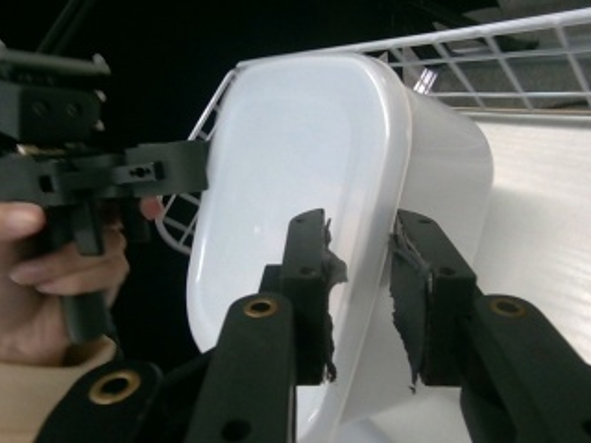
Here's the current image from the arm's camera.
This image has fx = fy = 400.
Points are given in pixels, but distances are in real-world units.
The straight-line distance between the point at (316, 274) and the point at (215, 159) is 13.8 cm.
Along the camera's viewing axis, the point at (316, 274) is 7.4 cm out.
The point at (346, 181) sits 11.7 cm from the camera.
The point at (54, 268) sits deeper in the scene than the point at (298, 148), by 8.5 cm.
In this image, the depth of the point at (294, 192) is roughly 15.2 cm.
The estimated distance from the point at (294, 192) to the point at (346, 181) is 3.8 cm.
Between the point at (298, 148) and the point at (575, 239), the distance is 23.4 cm.
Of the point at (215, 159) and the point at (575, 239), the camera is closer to the point at (215, 159).
